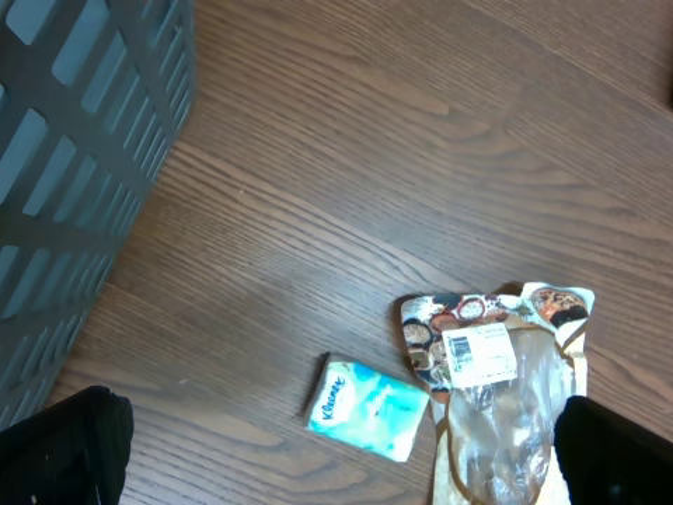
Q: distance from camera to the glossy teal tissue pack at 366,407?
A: about 0.309 m
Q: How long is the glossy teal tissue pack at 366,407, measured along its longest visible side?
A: about 0.077 m
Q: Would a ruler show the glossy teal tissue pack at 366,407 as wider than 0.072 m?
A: no
